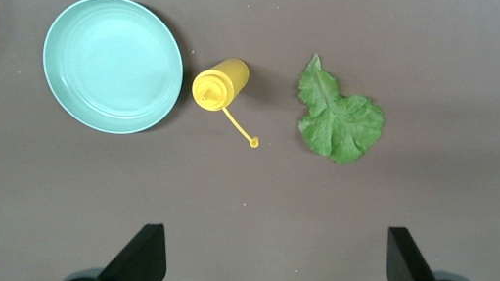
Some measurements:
Question: If the gripper's shell got scuffed by the green lettuce leaf at 342,125, which side, left or right in the camera's view, would the scuff most likely be on?
1) left
2) right
Answer: 2

Question: Sweeping across the picture rightward, which of the yellow squeeze bottle at 216,86 or the green lettuce leaf at 342,125 gets touched last?
1) the yellow squeeze bottle
2) the green lettuce leaf
Answer: 2

